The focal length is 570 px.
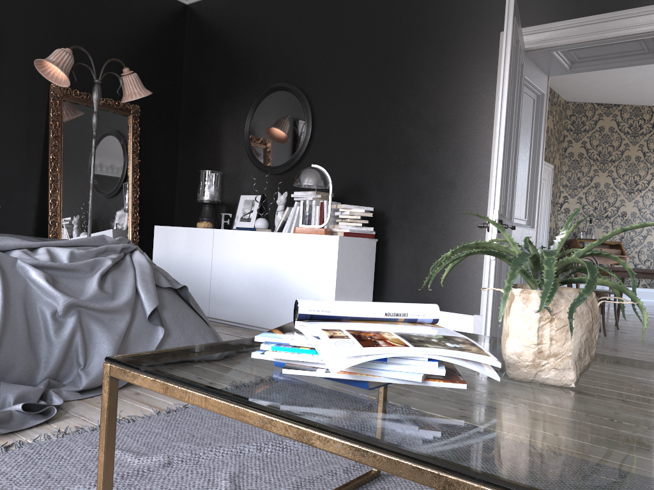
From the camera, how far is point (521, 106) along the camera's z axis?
428cm

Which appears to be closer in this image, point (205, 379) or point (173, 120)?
point (205, 379)

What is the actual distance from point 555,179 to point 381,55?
7.11 metres

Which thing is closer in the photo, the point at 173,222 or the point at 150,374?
the point at 150,374

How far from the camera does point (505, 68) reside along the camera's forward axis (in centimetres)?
330

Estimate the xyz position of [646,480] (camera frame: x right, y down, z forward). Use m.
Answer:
(0.38, 0.27, 0.68)

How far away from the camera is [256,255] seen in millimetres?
5008

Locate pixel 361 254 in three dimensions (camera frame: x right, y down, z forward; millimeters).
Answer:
(291, -12, 4737)

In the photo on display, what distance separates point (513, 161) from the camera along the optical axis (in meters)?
4.10

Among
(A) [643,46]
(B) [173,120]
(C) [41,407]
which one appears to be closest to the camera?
(C) [41,407]

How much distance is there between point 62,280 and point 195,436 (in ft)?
4.04

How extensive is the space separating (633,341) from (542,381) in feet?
18.4

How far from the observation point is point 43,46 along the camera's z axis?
5.42 metres

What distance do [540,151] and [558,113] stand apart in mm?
6784

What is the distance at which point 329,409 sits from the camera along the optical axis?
2.90ft

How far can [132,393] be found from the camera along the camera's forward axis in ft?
9.40

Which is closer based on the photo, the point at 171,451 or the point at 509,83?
the point at 171,451

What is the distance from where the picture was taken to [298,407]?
35.0 inches

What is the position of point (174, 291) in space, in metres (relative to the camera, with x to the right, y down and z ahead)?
(-0.95, 0.22, 3.51)

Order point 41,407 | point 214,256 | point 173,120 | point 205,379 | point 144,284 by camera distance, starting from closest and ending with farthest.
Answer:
1. point 205,379
2. point 41,407
3. point 144,284
4. point 214,256
5. point 173,120

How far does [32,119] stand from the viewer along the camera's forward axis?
5.39 m

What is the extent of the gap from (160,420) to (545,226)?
942 centimetres

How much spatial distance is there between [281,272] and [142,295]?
1.78 metres
